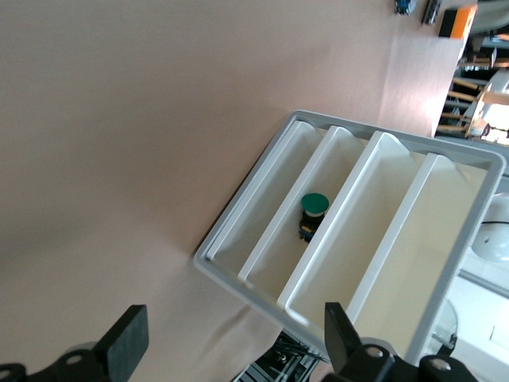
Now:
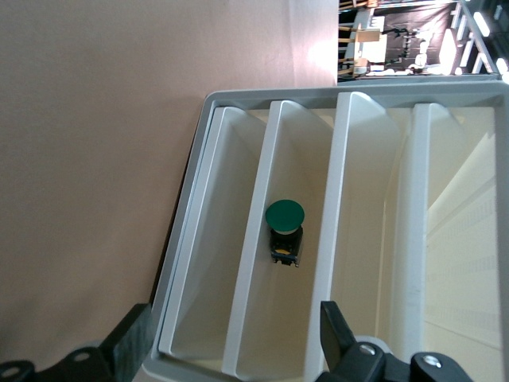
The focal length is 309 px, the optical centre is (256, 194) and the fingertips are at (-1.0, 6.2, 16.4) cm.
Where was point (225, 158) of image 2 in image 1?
[290, 155]
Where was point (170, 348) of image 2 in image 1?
[212, 257]
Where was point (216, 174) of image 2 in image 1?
[280, 163]
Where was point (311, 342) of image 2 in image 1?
[289, 284]
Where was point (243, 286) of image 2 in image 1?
[265, 238]
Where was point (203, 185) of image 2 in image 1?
[269, 166]
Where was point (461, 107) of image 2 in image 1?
[464, 164]
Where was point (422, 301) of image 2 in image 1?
[376, 276]
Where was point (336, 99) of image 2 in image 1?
[372, 135]
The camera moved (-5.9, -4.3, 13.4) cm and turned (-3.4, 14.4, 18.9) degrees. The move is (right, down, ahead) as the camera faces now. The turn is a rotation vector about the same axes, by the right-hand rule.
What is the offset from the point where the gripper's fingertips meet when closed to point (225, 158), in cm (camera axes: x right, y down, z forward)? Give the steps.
Same point in image 1: (290, 155)
Lens distortion: small
Without the rotation = (290, 155) rotated by (3.4, -14.4, -18.9) degrees = (195, 140)
Disparity in x = 195 - 225 = -30 px
Pixels from centre = 195 - 256 = -61 px
Depth = (focal length * move right - pixels from centre * move ahead) / disparity = (309 * (-5.9) - (-61) * 13.4) / (-30) = (-1823.1 - (-817.4)) / (-30) = -1005.7 / (-30) = 33.5 cm
Right of the camera = (x - centre x) * depth / focal length = (225 - 256) * 33.5 / 309 = -3.4 cm
Down from the camera = (y - centre y) * depth / focal length = (158 - 194) * 33.5 / 309 = -3.9 cm
From the fingertips = (right, down, depth) - fingertips = (-3.4, -3.9, 33.5) - (-1.0, 6.2, 16.4) = (-2.4, -10.1, 17.1) cm
If I closed now, would that point be between the fingertips? no
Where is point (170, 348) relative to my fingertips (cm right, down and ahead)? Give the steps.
Same point in image 1: (212, 257)
Lens distortion: small
Without the rotation = (212, 257) rotated by (3.4, -14.4, -18.9) degrees = (152, 266)
Disparity in y = 266 - 348 = -82 px
Pixels from centre = 266 - 194 = 72 px
Depth = (focal length * move down - pixels from centre * move ahead) / disparity = (309 * (-4.3) - 72 * 13.4) / (-82) = (-1328.7 - 964.8) / (-82) = -2293.5 / (-82) = 28.0 cm
Right of the camera ~ -7.9 cm
Down from the camera ~ 14.1 cm
From the fingertips = (right, down, depth) - fingertips = (-7.9, 14.1, 28.0) - (-1.0, 6.2, 16.4) = (-6.9, 7.9, 11.6) cm
If I closed now, would that point be between the fingertips? no
